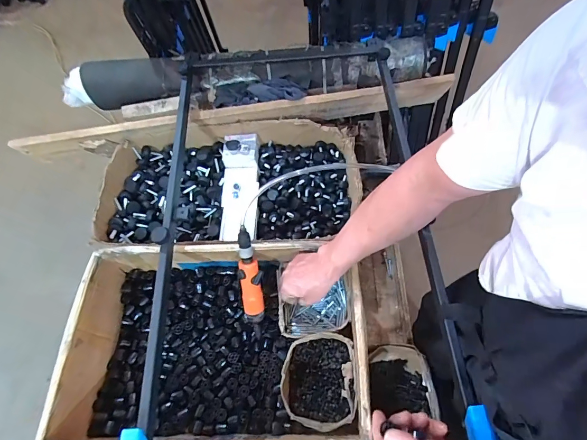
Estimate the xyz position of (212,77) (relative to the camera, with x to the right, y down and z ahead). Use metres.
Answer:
(-0.211, -0.372, 0.905)

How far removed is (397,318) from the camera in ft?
2.67

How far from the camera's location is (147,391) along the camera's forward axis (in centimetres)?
53.4

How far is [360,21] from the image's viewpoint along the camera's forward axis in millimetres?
916

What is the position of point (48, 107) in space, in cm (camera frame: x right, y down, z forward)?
(-140.7, -64.7, 203.4)

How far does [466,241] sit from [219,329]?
69.1cm

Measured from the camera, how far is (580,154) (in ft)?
0.74

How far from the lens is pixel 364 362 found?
57.2cm

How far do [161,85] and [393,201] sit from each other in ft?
2.43

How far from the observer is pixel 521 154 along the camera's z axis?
282 mm

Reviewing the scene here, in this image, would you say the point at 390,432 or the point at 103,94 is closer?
the point at 390,432

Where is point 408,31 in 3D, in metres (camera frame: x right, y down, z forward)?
(0.305, -0.496, 0.894)

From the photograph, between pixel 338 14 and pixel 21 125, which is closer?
pixel 338 14

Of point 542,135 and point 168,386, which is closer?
point 542,135

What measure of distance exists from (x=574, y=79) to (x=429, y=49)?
831mm

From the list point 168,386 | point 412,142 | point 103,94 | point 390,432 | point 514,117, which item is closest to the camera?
point 514,117

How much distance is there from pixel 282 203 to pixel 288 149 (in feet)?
0.57

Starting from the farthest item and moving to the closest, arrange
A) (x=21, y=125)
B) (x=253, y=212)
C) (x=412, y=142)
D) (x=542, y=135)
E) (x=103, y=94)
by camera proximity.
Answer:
1. (x=21, y=125)
2. (x=412, y=142)
3. (x=103, y=94)
4. (x=253, y=212)
5. (x=542, y=135)

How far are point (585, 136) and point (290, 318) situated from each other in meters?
0.63

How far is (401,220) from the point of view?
19.33 inches

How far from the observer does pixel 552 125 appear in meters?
0.23

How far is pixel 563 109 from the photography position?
0.732 ft

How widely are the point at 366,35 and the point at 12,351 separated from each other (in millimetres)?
1846
